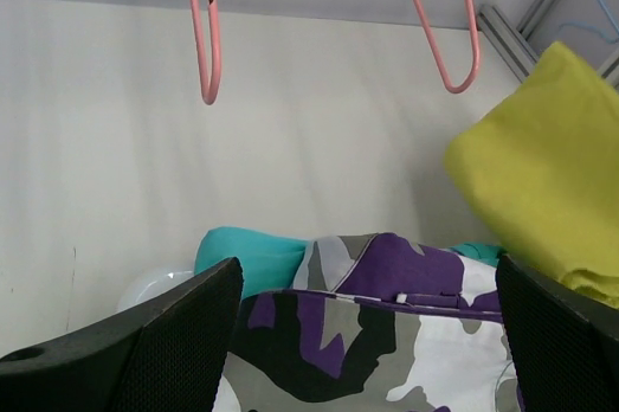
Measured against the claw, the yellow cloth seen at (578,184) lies right.
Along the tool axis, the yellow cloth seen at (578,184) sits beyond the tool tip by 22.8 cm.
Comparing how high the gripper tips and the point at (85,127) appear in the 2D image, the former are lower.
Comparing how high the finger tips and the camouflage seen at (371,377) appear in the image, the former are higher.
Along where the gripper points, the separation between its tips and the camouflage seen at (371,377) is 2.1 cm.
